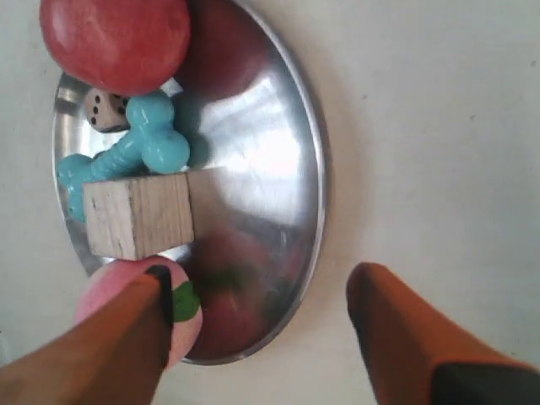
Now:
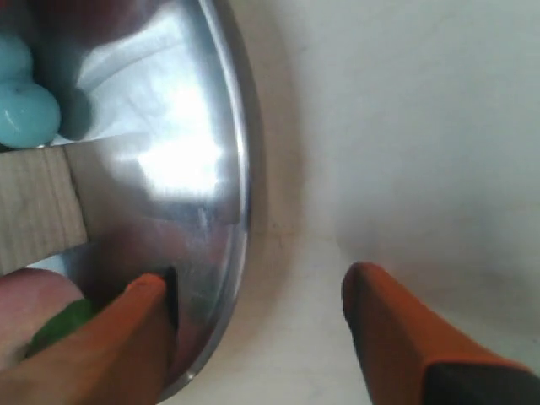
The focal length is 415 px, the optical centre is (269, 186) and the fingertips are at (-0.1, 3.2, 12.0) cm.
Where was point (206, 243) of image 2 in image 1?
[284, 255]
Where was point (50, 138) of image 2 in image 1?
[180, 168]
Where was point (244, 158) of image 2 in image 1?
[322, 199]
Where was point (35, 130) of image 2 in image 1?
[174, 162]
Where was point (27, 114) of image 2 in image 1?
[171, 152]
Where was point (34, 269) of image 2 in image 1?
[161, 256]
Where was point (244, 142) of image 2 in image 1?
[323, 188]
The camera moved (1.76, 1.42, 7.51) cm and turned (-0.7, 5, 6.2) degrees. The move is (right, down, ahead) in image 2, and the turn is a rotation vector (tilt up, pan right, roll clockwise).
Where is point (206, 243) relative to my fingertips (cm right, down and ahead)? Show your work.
In image 1: (284, 255)
Lens distortion: small
Corrected for the turn = (284, 255) rotated by (0.7, -5, -6.2) degrees = (255, 250)
Shift in x = 255 - 206 = 49 px
Pixels from centre = 255 - 269 = -14 px
Depth = (focal length · move right - pixels from centre · move ahead) / shift = (415 · 1.76 - (-14) · 7.51) / 49 = (730.4 - (-105.14)) / 49 = 835.54 / 49 = 17.1 cm
Right of the camera = (x - centre x) · depth / focal length = (206 - 269) · 17.1 / 415 = -2.6 cm
Down from the camera = (y - centre y) · depth / focal length = (243 - 186) · 17.1 / 415 = 2.3 cm
Offset = (right, down, depth) - fingertips = (-2.6, 2.3, 17.1) - (-0.1, 3.2, 12.0) = (-2.5, -0.9, 5.1) cm
Between the fingers? no
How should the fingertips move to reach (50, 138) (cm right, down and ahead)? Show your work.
In image 1: (180, 168)
Lens distortion: small
Corrected for the turn = (180, 168) rotated by (0.7, -5, -6.2) degrees = (140, 174)
Shift in x = 140 - 50 = 90 px
Pixels from centre = 140 - 269 = -129 px
Depth = (focal length · move right - pixels from centre · move ahead) / shift = (415 · 1.76 - (-129) · 7.51) / 90 = (730.4 - (-968.79)) / 90 = 1699.19 / 90 = 18.9 cm
Right of the camera = (x - centre x) · depth / focal length = (50 - 269) · 18.9 / 415 = -10.0 cm
Down from the camera = (y - centre y) · depth / focal length = (138 - 186) · 18.9 / 415 = -2.2 cm
Offset = (right, down, depth) - fingertips = (-10.0, -2.2, 18.9) - (-0.1, 3.2, 12.0) = (-9.9, -5.4, 6.9) cm
Between the fingers? no
